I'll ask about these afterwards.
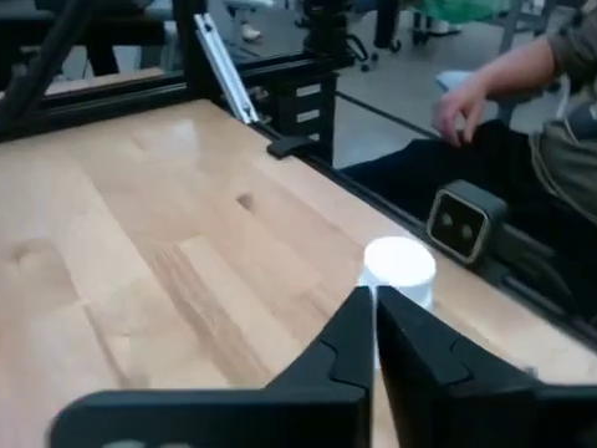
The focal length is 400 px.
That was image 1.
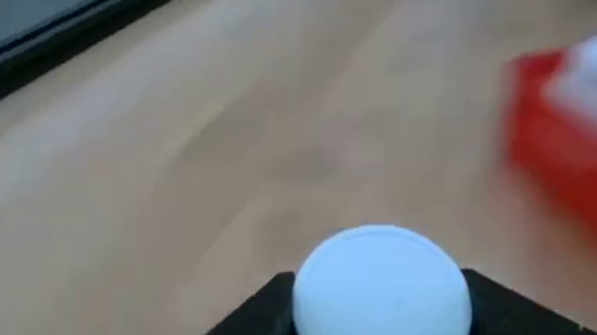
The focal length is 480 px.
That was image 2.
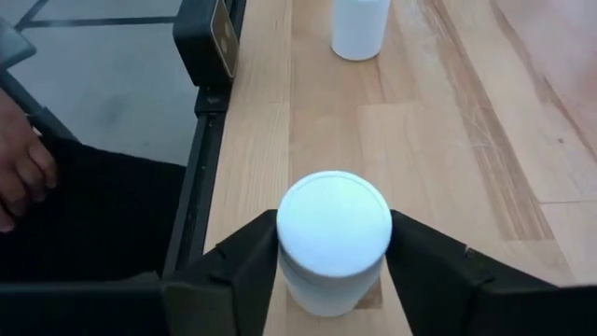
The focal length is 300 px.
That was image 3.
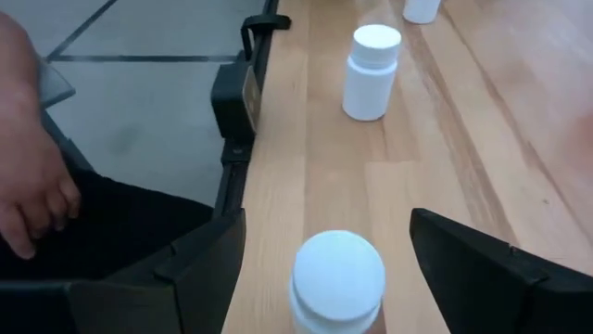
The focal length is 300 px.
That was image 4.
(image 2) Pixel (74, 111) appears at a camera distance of 29.2 centimetres.
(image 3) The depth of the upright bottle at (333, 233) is 9.1 centimetres.
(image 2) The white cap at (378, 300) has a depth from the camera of 9.4 centimetres.
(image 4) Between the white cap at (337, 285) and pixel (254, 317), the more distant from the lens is pixel (254, 317).
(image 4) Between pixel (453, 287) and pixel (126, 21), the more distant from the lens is pixel (126, 21).
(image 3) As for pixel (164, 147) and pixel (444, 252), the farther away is pixel (164, 147).
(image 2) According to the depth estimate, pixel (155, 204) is 23.9 centimetres from the camera.
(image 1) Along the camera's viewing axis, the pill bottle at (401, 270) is 19.3 centimetres out.
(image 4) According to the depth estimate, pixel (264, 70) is 31.3 centimetres from the camera.
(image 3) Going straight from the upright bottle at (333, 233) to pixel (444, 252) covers 3.1 centimetres.
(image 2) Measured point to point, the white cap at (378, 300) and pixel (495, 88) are 30.4 centimetres apart.
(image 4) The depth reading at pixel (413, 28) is 36.0 centimetres.
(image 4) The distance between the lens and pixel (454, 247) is 8.0 centimetres.
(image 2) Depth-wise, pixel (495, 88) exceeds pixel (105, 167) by 9.7 centimetres.
